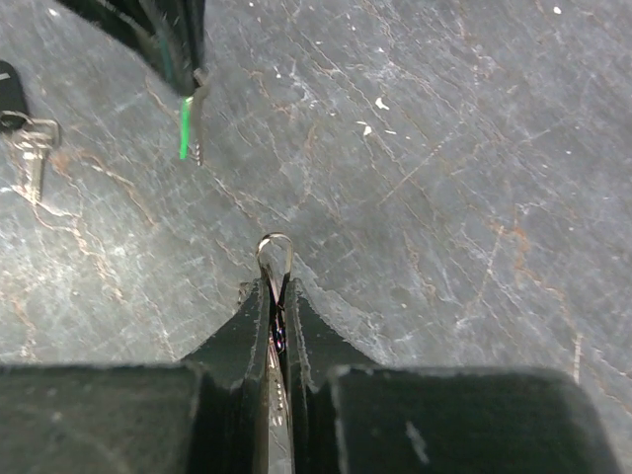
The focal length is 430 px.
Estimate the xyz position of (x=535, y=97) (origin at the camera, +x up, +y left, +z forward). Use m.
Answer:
(0.110, -0.173, 0.350)

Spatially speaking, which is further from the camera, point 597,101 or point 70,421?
point 597,101

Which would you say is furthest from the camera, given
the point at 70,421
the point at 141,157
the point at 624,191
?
the point at 624,191

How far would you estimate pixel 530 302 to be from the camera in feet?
0.983

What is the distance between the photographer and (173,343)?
23.3cm

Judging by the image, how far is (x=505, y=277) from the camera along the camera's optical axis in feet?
0.982

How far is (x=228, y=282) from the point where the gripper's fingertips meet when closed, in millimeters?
108

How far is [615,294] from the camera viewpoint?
32.0cm

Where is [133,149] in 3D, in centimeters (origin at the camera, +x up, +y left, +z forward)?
(5.4, 11.2, 25.4)

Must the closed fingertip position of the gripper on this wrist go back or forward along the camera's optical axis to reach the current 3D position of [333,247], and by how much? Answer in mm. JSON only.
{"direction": "forward", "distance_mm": 123}

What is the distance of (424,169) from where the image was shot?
0.305 meters

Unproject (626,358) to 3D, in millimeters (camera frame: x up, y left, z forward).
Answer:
(-84, -213, 308)

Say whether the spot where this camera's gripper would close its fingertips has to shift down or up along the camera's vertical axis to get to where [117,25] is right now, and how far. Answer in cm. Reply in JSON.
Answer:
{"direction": "up", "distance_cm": 10.5}

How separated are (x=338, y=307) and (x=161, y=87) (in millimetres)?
181

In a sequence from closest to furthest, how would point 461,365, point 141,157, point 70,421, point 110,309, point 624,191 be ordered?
point 70,421, point 110,309, point 141,157, point 461,365, point 624,191

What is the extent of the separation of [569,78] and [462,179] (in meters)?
0.146

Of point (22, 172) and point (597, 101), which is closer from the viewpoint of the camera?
point (22, 172)

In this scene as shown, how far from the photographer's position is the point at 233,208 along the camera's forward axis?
26.1 centimetres

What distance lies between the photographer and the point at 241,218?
261mm

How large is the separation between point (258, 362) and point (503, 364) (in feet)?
0.820

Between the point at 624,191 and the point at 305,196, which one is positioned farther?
the point at 624,191

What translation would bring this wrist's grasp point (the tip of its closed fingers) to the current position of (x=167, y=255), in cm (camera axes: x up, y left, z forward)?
(0.7, 7.4, 9.5)

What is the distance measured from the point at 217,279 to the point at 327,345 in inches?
6.71

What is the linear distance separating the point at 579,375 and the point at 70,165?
1.151 ft

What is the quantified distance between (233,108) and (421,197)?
0.460 ft

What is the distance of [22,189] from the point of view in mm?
231

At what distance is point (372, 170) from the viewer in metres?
0.294
